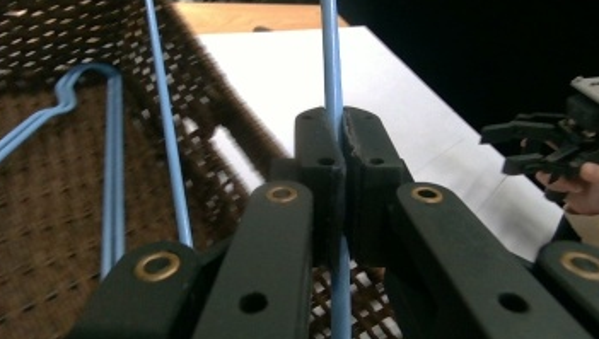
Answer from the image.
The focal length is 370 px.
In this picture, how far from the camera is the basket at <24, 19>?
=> It's roughly 0.278 meters from the lens.
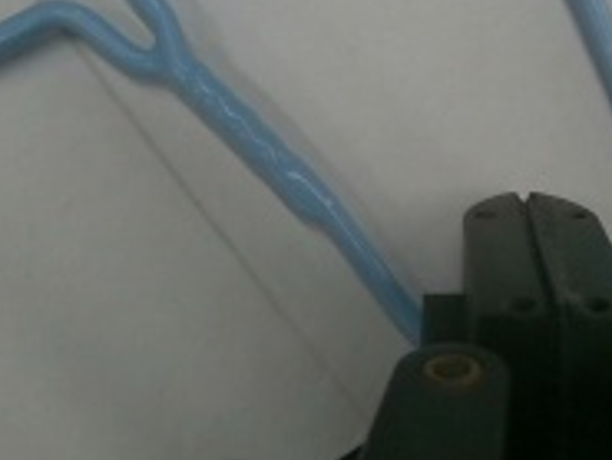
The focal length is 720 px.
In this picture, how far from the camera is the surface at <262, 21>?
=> It's roughly 0.120 meters from the lens.
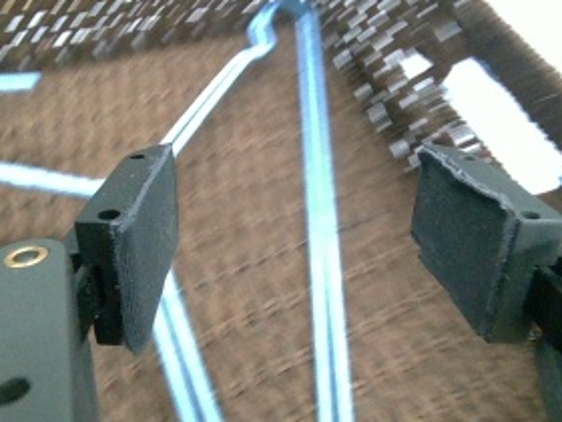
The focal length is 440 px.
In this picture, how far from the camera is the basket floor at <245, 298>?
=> It's roughly 0.221 meters from the lens.
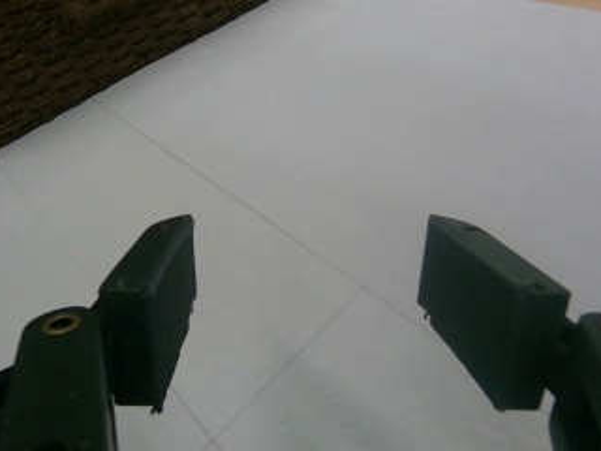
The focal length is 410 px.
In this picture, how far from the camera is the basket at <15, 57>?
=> It's roughly 0.288 meters from the lens.
